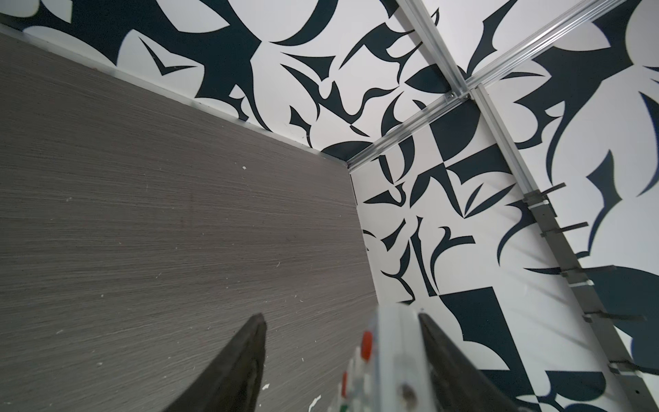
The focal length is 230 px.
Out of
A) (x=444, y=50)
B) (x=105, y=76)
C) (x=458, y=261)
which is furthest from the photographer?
(x=458, y=261)

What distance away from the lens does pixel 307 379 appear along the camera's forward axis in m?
0.439

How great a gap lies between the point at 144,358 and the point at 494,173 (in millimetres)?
748

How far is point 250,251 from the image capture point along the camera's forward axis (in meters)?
0.450

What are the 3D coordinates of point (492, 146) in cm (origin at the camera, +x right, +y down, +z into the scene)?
(40.0, -12.2, 59.6)

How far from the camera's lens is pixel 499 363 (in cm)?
53.3

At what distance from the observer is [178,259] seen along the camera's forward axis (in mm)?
360

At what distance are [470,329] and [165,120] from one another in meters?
0.800

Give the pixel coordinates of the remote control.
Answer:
[395,356]

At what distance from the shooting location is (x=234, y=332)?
0.379 metres

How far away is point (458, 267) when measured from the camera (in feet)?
2.013

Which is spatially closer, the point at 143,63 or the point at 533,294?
the point at 143,63

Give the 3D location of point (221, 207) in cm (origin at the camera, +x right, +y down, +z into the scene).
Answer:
(-22.2, 1.8, 44.1)

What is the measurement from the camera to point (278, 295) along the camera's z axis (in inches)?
18.12

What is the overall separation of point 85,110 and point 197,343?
36.2cm

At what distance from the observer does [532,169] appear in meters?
0.537

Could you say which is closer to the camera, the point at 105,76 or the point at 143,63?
the point at 105,76

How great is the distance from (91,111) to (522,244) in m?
0.848
